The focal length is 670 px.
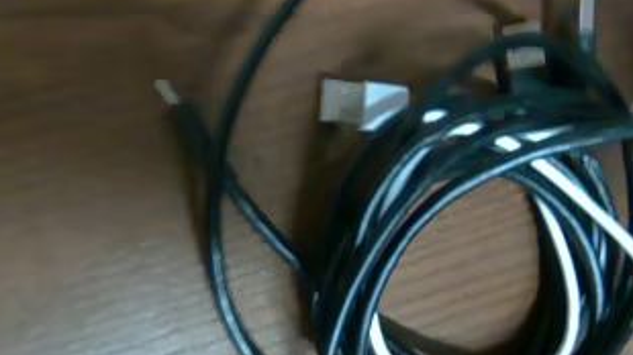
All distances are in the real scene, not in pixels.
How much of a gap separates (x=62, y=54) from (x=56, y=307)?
69 millimetres

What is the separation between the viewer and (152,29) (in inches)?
7.25

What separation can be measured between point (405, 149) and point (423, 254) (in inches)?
1.80

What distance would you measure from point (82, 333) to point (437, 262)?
0.108 m

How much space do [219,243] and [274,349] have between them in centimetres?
3.6

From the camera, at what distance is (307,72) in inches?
7.82

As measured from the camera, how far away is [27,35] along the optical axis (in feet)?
0.566

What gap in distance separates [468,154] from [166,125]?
8.1 cm

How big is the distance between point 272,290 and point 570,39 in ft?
0.410

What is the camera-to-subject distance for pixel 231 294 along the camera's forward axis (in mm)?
186

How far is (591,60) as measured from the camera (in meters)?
0.222

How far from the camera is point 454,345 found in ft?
0.685

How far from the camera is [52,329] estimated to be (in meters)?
0.169

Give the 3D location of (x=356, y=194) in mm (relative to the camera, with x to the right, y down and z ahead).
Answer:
(10, 5, 185)

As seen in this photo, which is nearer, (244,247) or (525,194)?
(244,247)

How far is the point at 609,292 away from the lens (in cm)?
20.8

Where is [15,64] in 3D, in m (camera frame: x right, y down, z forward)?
(-0.080, -0.031, 0.171)

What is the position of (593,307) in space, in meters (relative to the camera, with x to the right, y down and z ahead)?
(0.081, 0.039, 0.207)

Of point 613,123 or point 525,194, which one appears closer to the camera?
point 613,123

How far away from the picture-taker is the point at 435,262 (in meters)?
0.208

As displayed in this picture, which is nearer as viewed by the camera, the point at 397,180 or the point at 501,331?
the point at 397,180
